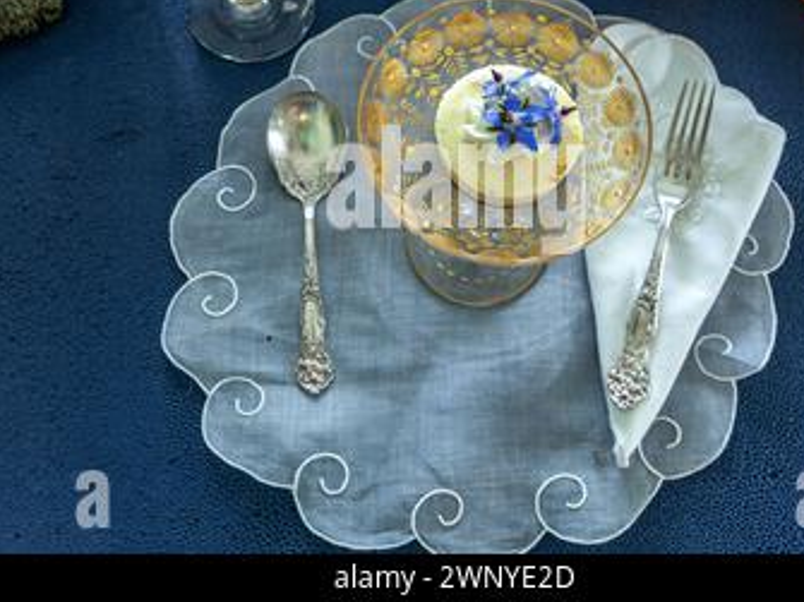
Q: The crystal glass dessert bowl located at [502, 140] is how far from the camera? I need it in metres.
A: ~0.871 meters
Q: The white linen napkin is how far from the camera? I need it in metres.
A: ~0.893 meters
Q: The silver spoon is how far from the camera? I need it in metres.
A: ~0.898 meters
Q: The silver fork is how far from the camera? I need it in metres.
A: ~0.892 meters
